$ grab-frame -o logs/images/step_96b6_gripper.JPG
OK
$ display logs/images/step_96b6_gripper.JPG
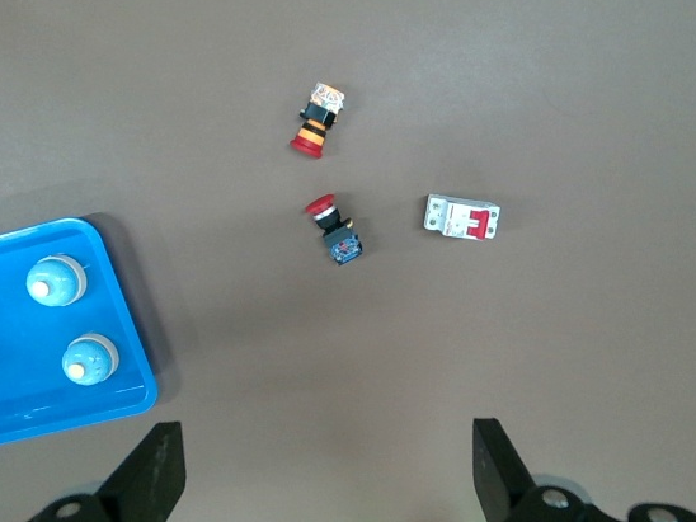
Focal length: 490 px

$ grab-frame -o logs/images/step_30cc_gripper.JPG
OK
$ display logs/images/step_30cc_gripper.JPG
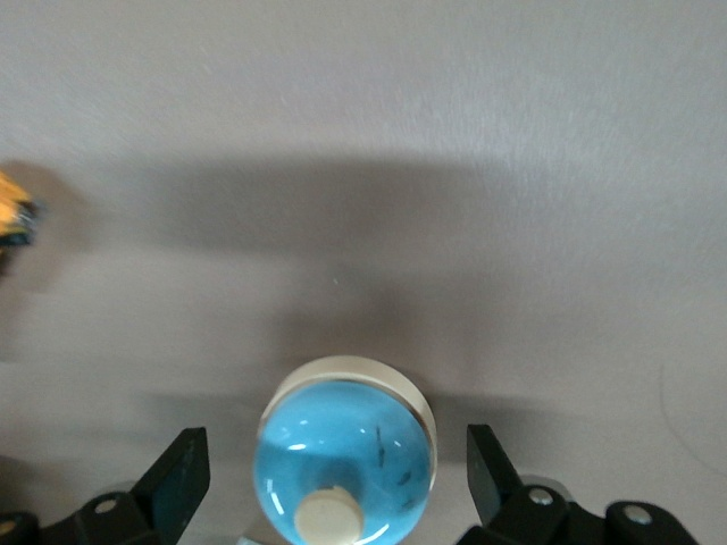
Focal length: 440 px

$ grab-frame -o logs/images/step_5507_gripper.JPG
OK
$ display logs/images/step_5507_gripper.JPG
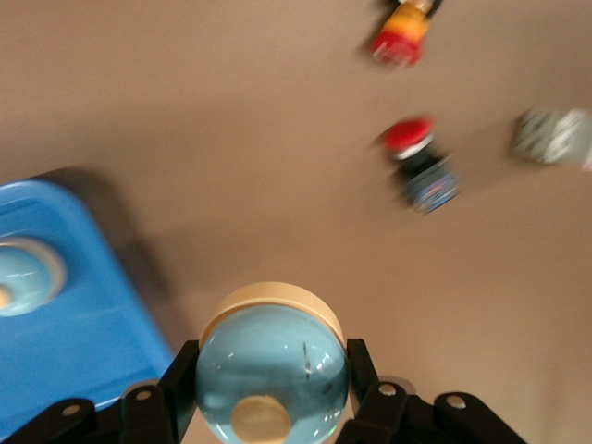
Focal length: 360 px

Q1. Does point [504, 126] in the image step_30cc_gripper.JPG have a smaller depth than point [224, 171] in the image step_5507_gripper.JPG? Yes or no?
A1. Yes

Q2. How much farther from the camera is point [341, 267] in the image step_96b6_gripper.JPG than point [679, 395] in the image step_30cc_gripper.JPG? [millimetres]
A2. 456

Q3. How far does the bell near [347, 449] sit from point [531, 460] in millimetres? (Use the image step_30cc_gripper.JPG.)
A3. 73

